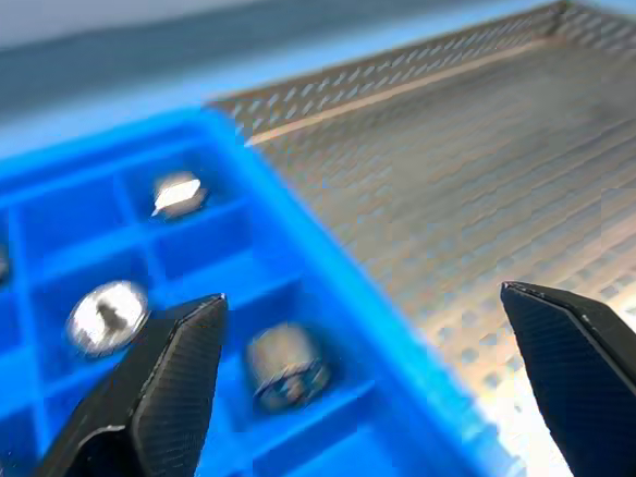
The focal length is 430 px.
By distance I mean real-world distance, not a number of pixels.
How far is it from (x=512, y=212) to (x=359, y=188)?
0.10 metres

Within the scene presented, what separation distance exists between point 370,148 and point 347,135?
0.02m

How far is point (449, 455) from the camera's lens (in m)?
0.13

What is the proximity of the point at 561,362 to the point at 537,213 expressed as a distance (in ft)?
0.78

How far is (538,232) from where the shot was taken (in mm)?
277

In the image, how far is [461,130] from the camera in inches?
13.95

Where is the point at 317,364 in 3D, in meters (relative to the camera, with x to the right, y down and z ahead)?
(0.000, 0.049, 0.166)

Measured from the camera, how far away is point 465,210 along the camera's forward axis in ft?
0.95

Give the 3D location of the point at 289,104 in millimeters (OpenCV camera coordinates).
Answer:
(-22, -106, 338)

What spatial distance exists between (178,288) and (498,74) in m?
0.37

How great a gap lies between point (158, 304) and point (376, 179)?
6.99 inches

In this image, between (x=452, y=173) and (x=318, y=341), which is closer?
(x=318, y=341)

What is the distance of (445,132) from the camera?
1.153ft

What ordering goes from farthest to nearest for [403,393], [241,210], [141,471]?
[241,210] > [403,393] > [141,471]

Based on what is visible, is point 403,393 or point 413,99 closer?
point 403,393

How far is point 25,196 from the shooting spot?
0.21m

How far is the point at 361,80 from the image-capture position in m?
0.36

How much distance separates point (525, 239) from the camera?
273 mm

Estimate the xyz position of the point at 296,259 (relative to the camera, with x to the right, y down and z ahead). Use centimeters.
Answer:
(-0.9, 0.9, 18.5)

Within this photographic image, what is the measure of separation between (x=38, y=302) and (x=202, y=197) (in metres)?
0.09

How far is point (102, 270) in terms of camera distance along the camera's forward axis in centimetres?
19.3

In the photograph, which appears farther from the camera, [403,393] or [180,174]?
[180,174]

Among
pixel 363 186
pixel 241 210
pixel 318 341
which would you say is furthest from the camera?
pixel 363 186
